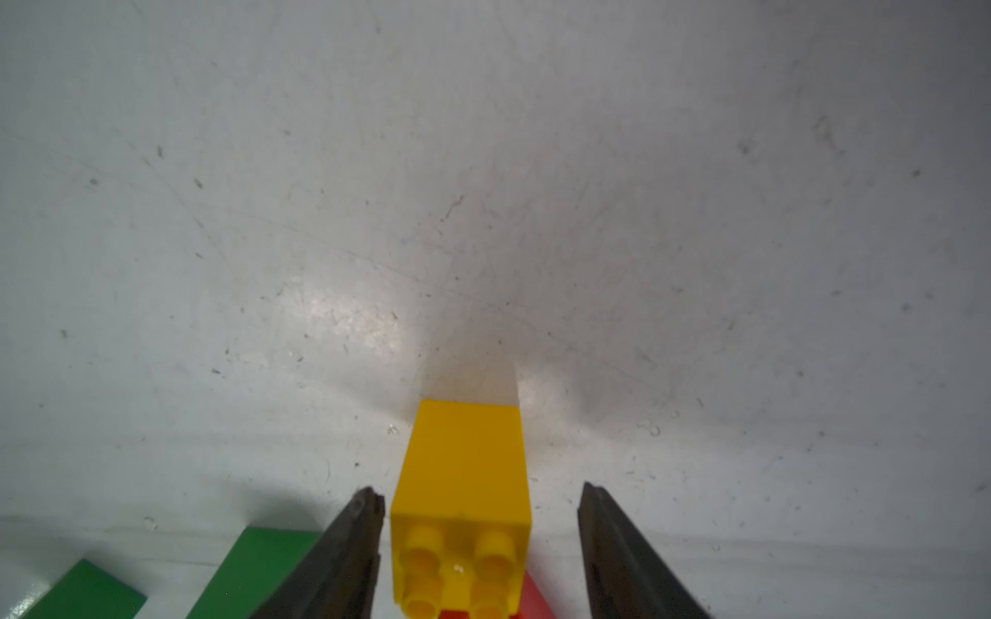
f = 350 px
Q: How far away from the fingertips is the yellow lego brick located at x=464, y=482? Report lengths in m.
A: ~0.015 meters.
